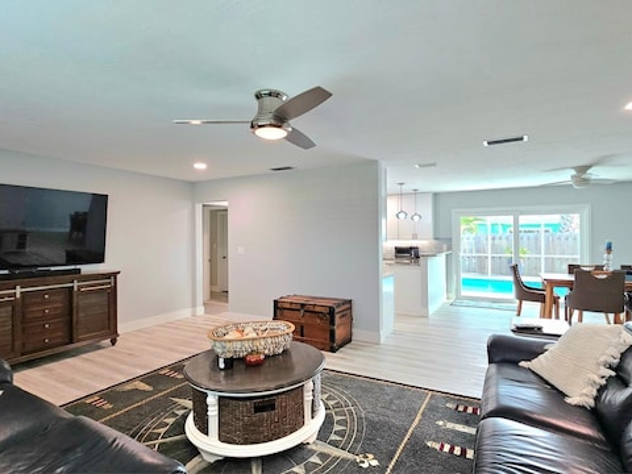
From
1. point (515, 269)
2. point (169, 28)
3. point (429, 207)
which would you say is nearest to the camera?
point (169, 28)

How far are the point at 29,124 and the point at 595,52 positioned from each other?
4171mm

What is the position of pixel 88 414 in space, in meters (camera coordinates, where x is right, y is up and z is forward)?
(-1.75, -1.37, 2.79)

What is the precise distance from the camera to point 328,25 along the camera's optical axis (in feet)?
5.46

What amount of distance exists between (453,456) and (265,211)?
4.21 m

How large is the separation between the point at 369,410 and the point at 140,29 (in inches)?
113

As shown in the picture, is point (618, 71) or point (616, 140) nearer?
point (618, 71)

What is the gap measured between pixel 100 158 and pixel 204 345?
8.74ft

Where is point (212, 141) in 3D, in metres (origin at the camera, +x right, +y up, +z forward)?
(-1.04, 0.97, 3.64)

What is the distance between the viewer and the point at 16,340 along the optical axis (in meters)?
3.72

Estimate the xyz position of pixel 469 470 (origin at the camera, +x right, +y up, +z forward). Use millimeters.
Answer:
(886, -1347, 2024)

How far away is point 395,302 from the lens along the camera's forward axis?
6404mm

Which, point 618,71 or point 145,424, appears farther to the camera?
point 145,424

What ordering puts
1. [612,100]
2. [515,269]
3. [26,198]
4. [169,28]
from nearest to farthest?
[169,28] → [612,100] → [26,198] → [515,269]

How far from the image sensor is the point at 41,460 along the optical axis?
152 cm

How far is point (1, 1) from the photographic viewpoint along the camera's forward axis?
1530 millimetres

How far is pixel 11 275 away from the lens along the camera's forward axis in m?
3.82

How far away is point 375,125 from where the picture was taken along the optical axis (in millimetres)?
3135

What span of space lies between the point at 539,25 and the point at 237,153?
3.19m

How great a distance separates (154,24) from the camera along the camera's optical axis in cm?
167

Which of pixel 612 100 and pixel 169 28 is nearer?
pixel 169 28

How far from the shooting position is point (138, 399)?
9.88ft

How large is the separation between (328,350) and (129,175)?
3828 millimetres
